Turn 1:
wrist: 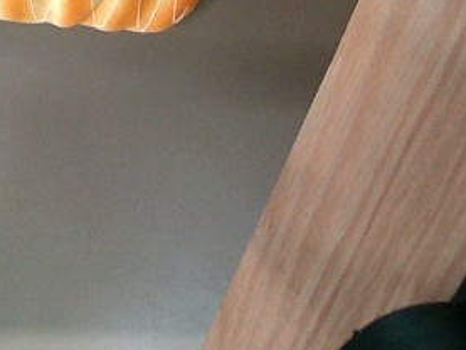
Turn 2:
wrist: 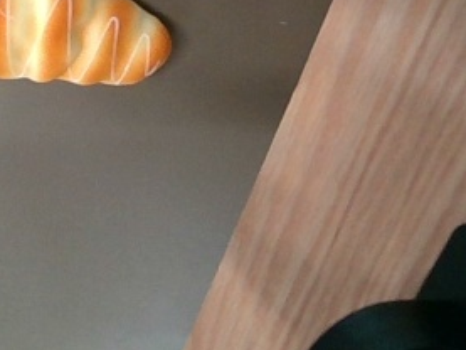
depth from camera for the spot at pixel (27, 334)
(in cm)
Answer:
45.2 centimetres.
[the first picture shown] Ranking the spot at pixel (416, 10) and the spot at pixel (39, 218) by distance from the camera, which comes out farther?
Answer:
The spot at pixel (39, 218).
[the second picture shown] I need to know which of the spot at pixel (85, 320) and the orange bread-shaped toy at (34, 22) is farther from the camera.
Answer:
The spot at pixel (85, 320).
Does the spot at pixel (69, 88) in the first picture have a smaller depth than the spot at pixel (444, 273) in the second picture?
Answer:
Nope.
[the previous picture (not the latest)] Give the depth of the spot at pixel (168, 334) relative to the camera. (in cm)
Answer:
51.0 centimetres.
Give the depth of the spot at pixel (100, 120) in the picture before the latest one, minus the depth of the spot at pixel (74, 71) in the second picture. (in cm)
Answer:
5.4 centimetres.
